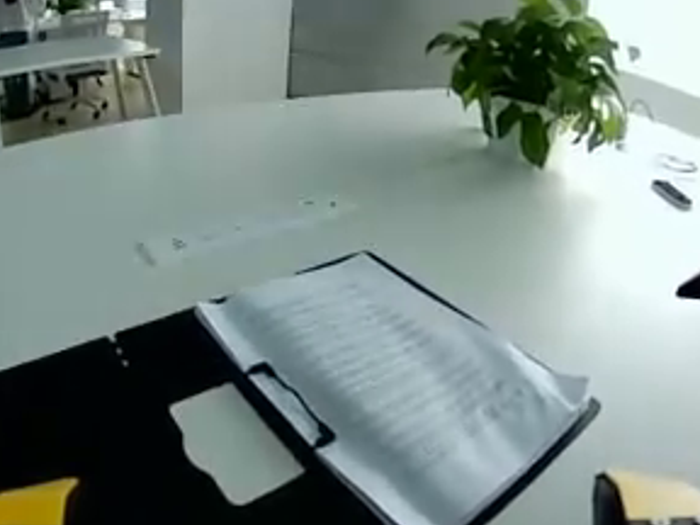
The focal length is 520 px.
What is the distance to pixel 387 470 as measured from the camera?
1.072ft

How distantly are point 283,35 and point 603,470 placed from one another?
3146 millimetres

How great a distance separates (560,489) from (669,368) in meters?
0.222

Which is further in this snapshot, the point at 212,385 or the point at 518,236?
the point at 518,236

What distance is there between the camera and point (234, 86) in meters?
2.947

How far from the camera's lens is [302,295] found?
498mm

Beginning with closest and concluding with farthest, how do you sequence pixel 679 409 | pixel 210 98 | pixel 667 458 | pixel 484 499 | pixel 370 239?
pixel 484 499, pixel 667 458, pixel 679 409, pixel 370 239, pixel 210 98

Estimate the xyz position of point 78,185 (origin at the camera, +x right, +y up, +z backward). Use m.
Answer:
(-0.421, 0.118, -0.714)

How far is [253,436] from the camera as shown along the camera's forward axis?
0.351m

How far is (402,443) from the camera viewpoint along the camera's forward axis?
34.7cm

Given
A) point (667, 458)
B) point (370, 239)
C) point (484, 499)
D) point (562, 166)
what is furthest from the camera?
point (562, 166)

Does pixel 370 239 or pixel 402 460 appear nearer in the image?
pixel 402 460

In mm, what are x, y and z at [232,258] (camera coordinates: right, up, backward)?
(-132, 4, -564)

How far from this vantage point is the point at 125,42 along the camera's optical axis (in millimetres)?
2504

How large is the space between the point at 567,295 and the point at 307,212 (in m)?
0.349

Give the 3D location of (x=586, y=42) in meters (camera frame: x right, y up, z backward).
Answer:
(0.444, 0.407, -0.820)

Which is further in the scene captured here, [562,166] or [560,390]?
[562,166]

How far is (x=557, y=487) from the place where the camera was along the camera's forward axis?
325mm

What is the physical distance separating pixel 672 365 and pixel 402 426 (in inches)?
12.20

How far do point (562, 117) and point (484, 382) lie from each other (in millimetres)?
653

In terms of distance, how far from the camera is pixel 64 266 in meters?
0.518

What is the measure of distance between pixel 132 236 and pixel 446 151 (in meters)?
0.633

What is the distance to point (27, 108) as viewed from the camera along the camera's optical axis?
3632 millimetres
